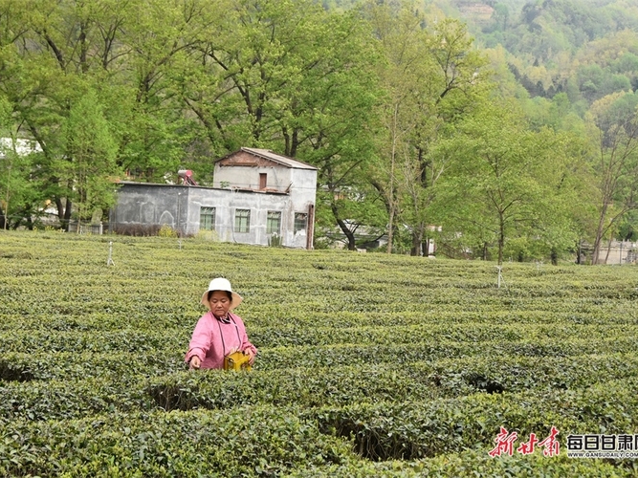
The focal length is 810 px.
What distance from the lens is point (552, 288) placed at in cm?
2292

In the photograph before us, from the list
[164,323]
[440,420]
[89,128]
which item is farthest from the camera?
[89,128]

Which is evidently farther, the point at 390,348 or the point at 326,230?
the point at 326,230

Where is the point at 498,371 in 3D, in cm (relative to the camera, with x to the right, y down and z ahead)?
(214, 158, 969)

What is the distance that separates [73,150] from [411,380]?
1280 inches

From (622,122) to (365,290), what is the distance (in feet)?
143

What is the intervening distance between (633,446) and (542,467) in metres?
1.09

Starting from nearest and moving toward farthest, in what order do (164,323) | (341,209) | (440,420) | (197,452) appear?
(197,452)
(440,420)
(164,323)
(341,209)

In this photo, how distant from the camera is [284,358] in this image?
32.9 feet

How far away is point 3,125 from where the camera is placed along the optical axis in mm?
36589

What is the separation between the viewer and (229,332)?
8041 mm

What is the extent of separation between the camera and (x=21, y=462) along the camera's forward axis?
5.45m

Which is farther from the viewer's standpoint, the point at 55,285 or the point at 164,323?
the point at 55,285

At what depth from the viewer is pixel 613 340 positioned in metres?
12.7

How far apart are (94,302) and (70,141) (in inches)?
1029

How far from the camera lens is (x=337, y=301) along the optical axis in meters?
16.8

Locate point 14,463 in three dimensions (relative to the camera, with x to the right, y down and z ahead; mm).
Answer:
(-2046, 1509, 5421)

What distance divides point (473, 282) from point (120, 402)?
1720cm

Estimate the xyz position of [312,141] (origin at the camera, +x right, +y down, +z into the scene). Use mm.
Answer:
(-418, -6108, 50500)

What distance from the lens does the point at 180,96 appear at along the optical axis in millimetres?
44571

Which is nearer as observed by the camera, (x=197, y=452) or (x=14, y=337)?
(x=197, y=452)

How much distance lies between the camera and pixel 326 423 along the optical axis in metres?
6.95

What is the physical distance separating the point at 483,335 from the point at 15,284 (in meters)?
9.12
